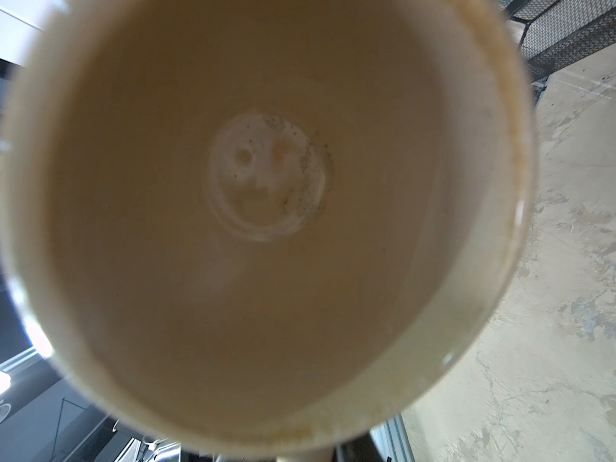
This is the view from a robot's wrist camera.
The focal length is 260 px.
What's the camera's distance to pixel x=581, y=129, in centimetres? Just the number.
37.7
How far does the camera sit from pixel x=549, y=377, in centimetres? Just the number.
30.5
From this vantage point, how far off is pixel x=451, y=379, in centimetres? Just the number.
45.7
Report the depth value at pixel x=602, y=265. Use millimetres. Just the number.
292
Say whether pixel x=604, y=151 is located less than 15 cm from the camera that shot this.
nope
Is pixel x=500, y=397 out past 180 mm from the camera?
yep
